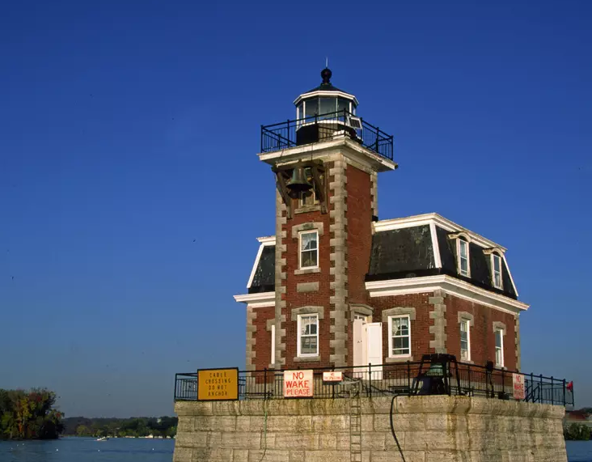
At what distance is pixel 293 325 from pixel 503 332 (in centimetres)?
1069

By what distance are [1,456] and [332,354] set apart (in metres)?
52.5

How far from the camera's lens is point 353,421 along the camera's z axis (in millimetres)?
28881

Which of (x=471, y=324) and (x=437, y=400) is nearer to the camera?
(x=437, y=400)

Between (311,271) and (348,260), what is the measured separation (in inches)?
60.9

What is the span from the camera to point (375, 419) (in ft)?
93.1

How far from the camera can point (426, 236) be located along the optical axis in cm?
3501

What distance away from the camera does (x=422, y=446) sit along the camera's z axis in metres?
27.3

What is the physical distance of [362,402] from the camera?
1133 inches

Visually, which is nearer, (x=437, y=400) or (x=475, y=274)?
(x=437, y=400)

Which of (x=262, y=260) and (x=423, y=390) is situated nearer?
(x=423, y=390)

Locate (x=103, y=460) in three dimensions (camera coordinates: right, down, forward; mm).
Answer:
(-17643, 21025, 77816)

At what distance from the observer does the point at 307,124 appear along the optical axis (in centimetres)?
3684

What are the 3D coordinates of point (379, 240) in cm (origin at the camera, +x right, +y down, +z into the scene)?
(361, 42, 3646)

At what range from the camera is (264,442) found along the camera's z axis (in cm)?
3096

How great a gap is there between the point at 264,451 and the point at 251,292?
9551mm

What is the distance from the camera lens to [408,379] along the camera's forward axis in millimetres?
29702

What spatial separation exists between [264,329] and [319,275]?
203 inches

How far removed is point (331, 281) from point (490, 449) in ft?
29.5

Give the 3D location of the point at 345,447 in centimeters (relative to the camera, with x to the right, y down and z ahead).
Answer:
(171, 740, 2895)

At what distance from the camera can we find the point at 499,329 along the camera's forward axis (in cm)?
3874
